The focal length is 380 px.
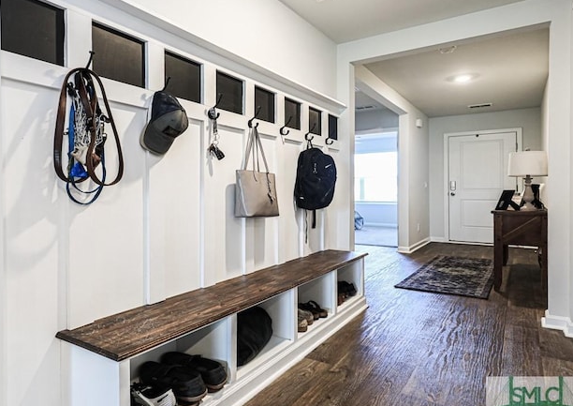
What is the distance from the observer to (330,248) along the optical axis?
3293mm

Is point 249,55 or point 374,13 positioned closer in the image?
point 249,55

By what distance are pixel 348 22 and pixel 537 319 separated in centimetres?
268

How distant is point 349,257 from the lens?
9.51 ft

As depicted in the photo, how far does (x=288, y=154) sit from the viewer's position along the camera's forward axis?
8.95ft

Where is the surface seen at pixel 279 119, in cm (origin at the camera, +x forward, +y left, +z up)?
(260, 5, 57)

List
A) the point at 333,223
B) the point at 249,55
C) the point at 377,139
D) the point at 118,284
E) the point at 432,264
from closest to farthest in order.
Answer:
the point at 118,284
the point at 249,55
the point at 333,223
the point at 432,264
the point at 377,139

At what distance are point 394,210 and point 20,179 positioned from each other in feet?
30.8

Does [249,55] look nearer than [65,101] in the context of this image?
No

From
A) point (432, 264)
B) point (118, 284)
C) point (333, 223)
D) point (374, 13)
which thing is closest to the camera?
point (118, 284)

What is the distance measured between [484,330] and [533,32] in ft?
8.38

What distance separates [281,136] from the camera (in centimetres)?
262

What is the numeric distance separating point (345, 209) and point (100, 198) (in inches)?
88.3

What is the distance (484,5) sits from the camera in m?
2.72

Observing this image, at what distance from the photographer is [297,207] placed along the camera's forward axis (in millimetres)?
2826

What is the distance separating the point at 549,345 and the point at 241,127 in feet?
7.68

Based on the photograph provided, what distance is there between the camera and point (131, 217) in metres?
1.63

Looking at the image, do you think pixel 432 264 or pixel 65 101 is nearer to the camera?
pixel 65 101

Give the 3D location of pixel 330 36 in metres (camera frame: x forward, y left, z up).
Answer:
(3.22, -0.37, 1.42)

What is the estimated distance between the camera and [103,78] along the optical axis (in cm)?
152

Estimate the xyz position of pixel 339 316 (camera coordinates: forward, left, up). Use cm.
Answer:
(268, -38, -81)

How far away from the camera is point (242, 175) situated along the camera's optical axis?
85.9 inches

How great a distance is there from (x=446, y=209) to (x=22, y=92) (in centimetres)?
676
